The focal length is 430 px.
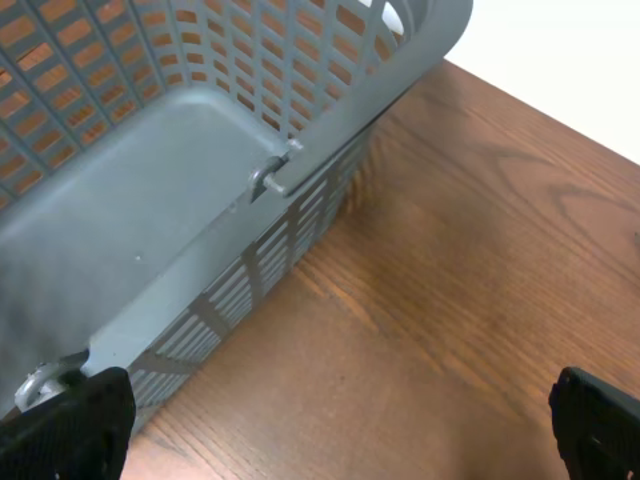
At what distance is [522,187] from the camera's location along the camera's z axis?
0.489m

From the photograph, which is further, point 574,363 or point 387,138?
point 387,138

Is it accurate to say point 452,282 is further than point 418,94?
No

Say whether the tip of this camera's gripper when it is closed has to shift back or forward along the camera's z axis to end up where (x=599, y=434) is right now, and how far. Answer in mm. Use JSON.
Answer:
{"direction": "back", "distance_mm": 23}

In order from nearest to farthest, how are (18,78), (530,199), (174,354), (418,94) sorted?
(174,354) < (18,78) < (530,199) < (418,94)

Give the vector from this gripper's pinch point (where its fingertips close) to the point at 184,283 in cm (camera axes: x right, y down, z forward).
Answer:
(-4.8, -2.0, 5.0)

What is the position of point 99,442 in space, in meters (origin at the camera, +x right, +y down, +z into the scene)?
(-0.045, 0.041, 0.089)

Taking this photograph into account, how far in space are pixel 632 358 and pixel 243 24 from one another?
49.6 centimetres

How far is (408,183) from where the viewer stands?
485 millimetres

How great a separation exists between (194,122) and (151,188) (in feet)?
0.290

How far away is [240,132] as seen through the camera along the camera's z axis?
470mm

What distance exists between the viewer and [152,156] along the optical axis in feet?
1.481

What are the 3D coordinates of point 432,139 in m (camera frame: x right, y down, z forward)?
(0.134, -0.120, 0.509)

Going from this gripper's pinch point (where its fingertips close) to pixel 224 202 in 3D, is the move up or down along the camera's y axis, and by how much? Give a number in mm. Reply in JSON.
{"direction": "up", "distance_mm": 72}

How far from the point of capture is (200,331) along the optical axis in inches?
10.42

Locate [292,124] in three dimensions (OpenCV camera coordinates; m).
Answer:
(-0.027, -0.114, 0.430)

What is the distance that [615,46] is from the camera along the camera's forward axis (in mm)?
431

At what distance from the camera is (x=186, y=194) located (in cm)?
44.0

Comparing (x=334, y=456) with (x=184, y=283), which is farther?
(x=334, y=456)

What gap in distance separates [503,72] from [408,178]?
7.62 inches

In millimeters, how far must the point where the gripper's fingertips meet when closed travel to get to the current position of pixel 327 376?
322

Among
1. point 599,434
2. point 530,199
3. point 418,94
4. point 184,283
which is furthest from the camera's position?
point 418,94

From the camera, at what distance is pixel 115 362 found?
13.6 centimetres

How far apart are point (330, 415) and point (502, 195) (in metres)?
0.303

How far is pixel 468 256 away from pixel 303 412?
0.756ft

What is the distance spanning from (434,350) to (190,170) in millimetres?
304

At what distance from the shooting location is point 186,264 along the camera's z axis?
0.146 meters
